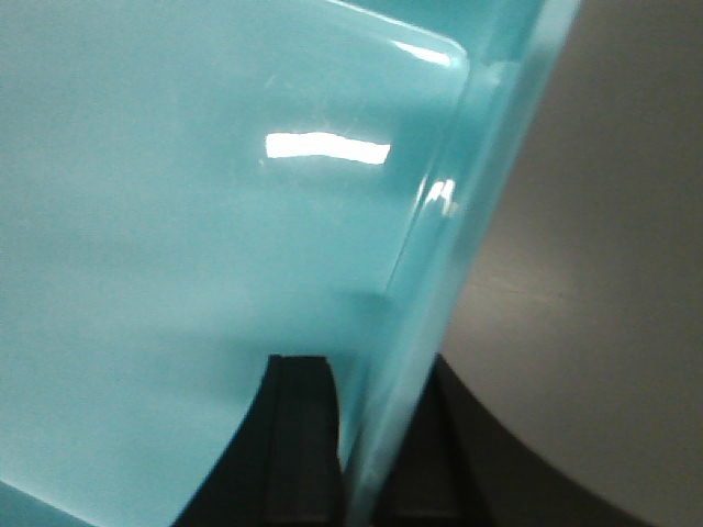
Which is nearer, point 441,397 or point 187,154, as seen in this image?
point 441,397

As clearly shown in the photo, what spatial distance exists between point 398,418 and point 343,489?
0.56 inches

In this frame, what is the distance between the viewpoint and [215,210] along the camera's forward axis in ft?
0.601

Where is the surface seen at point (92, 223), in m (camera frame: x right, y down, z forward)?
(-0.087, -0.008, 0.186)

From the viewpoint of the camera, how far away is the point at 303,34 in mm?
184

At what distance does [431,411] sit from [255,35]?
144 millimetres

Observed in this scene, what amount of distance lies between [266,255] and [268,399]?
0.093 meters

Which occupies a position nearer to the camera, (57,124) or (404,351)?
(404,351)

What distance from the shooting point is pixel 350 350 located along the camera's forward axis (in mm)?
188

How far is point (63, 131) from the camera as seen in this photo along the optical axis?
0.187 metres

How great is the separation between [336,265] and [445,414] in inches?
4.11

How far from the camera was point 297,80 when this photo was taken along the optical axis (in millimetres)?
185

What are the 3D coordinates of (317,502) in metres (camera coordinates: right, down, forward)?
(-0.004, 0.034, 0.071)

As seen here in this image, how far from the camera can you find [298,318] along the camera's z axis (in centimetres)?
18.5

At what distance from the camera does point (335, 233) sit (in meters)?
0.187

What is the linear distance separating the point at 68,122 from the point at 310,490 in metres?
0.164

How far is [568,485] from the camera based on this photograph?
0.071 m

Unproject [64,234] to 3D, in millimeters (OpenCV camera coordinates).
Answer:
(-98, -4, 187)

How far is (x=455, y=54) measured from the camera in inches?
7.36

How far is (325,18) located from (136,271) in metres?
0.107

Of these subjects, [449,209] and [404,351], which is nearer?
[404,351]
